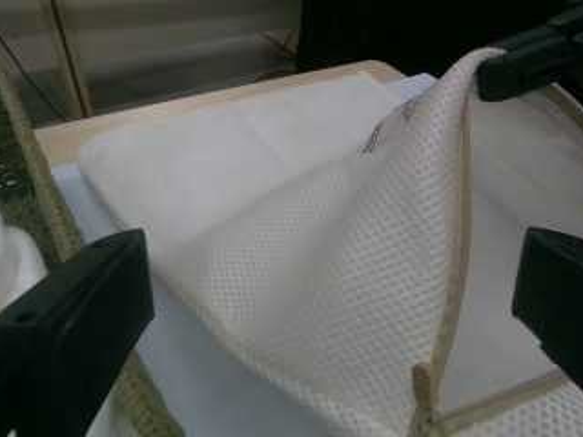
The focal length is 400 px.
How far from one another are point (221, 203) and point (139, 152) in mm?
100

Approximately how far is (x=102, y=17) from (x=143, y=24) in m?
0.142

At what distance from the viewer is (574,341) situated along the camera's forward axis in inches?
2.97

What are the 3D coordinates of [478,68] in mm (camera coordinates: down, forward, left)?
(-76, 199, -95)

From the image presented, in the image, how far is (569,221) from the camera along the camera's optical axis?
30.6cm

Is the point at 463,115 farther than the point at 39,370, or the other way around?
the point at 463,115

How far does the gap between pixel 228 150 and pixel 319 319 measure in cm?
26.3

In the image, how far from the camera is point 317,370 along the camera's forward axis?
175 millimetres

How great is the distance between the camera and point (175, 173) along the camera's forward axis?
1.193 ft

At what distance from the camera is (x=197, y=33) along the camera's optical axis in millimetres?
1586

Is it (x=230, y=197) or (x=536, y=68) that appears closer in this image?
(x=536, y=68)

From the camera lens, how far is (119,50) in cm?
142.8

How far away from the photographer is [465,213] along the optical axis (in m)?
0.169

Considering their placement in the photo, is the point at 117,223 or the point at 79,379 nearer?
the point at 79,379

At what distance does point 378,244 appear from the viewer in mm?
176

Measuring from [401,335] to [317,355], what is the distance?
38mm

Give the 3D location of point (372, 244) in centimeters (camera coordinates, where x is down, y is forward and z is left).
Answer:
(1.2, 17.6, -3.6)
